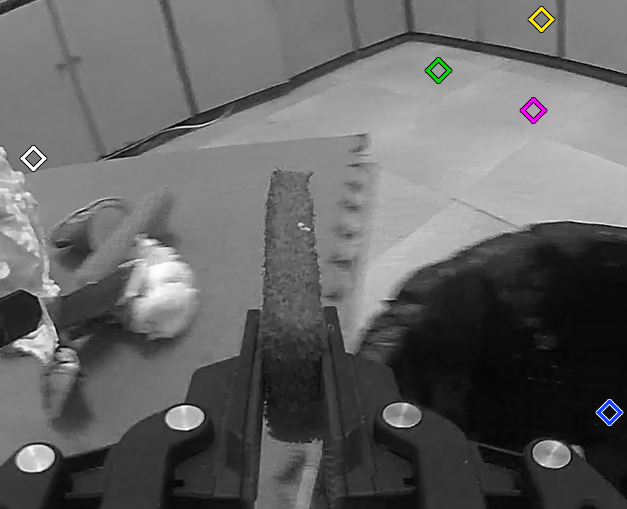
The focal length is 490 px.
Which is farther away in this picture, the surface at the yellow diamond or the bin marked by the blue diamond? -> the surface at the yellow diamond
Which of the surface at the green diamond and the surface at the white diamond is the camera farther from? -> the surface at the green diamond
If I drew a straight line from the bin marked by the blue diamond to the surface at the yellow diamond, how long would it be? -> 206.5 cm
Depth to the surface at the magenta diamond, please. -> 164.1 cm
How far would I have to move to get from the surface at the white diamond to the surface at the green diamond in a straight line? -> 178.0 cm
